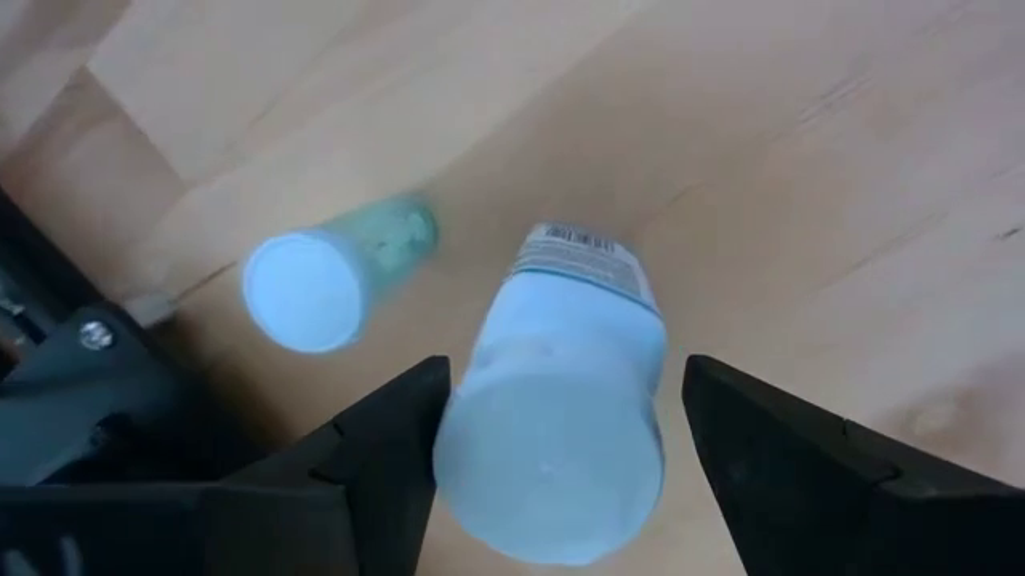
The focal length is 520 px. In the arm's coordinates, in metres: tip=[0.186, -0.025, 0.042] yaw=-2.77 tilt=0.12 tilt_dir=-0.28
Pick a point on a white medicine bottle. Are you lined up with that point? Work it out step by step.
White medicine bottle: at (551, 432)
Going straight down, the gripper lands at: (565, 383)
Gap right in the picture ≈ -0.002 m
Gap up in the picture ≈ 0.004 m
Picture right, in the arm's axes = (cos(yaw), sin(yaw)) = (cos(-2.77), sin(-2.77)) = (-0.932, -0.363)
Picture up, in the arm's axes = (-sin(yaw), cos(yaw)) = (0.363, -0.932)
Move = gap right × picture right + gap up × picture up = -0.002 × (-0.932, -0.363) + 0.004 × (0.363, -0.932) = (0.003, -0.003) m
New position = tip + move = (0.186, -0.025) + (0.003, -0.003) = (0.189, -0.028) m
Distance to move = √(0.003² + (-0.003)²) = 0.004 m
Lined up (within 0.02 m)? 0.004 < 0.02, so yes
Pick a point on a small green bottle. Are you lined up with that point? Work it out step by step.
Small green bottle: at (329, 280)
Going straight down, the gripper lands at: (565, 383)
Gap right in the picture ≈ -0.048 m
Gap up in the picture ≈ 0.022 m
Picture right, in the arm's axes = (cos(yaw), sin(yaw)) = (cos(-2.77), sin(-2.77)) = (-0.932, -0.363)
Picture up, in the arm's axes = (-sin(yaw), cos(yaw)) = (0.363, -0.932)
Move = gap right × picture right + gap up × picture up = -0.048 × (-0.932, -0.363) + 0.022 × (0.363, -0.932) = (0.053, -0.003) m
New position = tip + move = (0.186, -0.025) + (0.053, -0.003) = (0.239, -0.028) m
Distance to move = √(0.053² + (-0.003)²) = 0.053 m
Lined up (within 0.02 m)? 0.053 ≥ 0.02, so no
